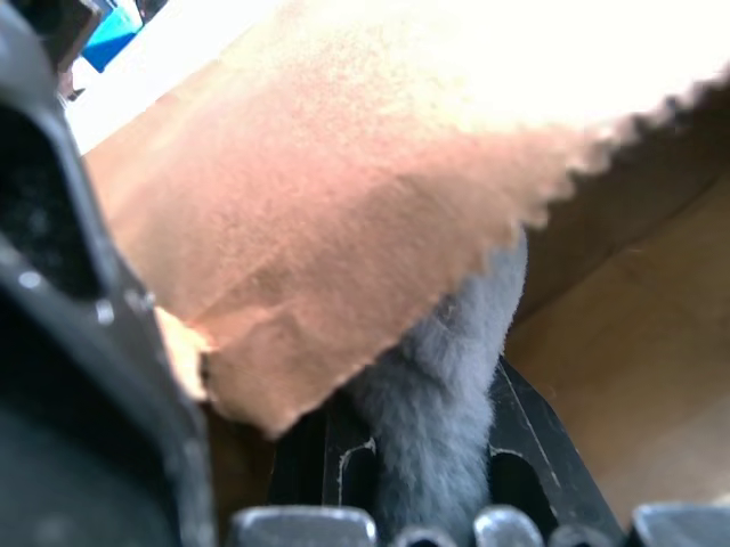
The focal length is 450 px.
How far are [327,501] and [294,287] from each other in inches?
1.07

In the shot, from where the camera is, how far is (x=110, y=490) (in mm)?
51

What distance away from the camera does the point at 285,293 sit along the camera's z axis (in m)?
0.06

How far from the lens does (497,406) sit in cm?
6.4

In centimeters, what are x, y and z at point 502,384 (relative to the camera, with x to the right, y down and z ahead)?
(2.2, 1.6, 6.7)

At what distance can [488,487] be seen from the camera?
2.36 inches

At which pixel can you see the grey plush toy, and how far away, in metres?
[444, 375], 0.061 metres

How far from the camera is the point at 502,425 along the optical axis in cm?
6.2

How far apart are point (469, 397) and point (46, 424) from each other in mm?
51

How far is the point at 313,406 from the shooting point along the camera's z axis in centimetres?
6.3

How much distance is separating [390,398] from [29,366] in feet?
0.14

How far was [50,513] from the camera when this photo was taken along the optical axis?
0.149 feet

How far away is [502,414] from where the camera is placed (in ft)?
0.21

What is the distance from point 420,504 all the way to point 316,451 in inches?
0.59

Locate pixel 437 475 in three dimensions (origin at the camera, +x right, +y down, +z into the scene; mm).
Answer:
(10, 26, 58)
